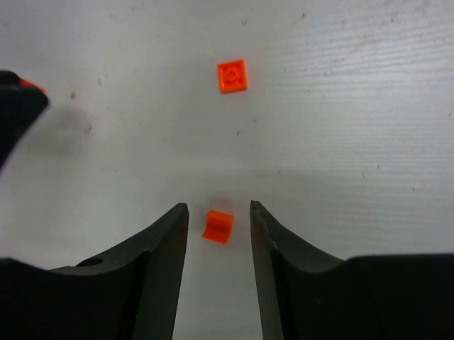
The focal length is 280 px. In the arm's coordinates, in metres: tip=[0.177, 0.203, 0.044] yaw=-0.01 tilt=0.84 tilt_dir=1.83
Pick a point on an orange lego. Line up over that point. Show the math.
Orange lego: at (220, 223)
Spot straight below the gripper: (232, 199)
Gap right in the image ≈ -0.006 m
Gap up in the image ≈ -0.015 m
Image right, in the arm's axes = (cos(yaw), sin(yaw)) = (cos(-0.01), sin(-0.01)) = (1.000, -0.010)
Image up, in the arm's axes = (-sin(yaw), cos(yaw)) = (0.010, 1.000)
Move = gap right × image right + gap up × image up = -0.006 × (1.000, -0.010) + (-0.015) × (0.010, 1.000) = (-0.006, -0.015) m
Target = tip + move = (0.177, 0.203) + (-0.006, -0.015) = (0.171, 0.188) m
Length of the move = √((-0.006)² + (-0.015)²) = 0.016 m
Lined up to begin with (within 0.02 m)? 0.016 < 0.02, so yes
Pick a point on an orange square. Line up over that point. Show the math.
Orange square: at (232, 77)
Spot straight below the gripper: (232, 199)
Gap right in the image ≈ 0.003 m
Gap up in the image ≈ 0.072 m
Image right, in the arm's axes = (cos(yaw), sin(yaw)) = (cos(-0.01), sin(-0.01)) = (1.000, -0.010)
Image up, in the arm's axes = (-sin(yaw), cos(yaw)) = (0.010, 1.000)
Move = gap right × image right + gap up × image up = 0.003 × (1.000, -0.010) + 0.072 × (0.010, 1.000) = (0.004, 0.072) m
Target = tip + move = (0.177, 0.203) + (0.004, 0.072) = (0.181, 0.275) m
Length of the move = √(0.004² + 0.072²) = 0.072 m
Lined up to begin with (within 0.02 m)? 0.072 ≥ 0.02, so no
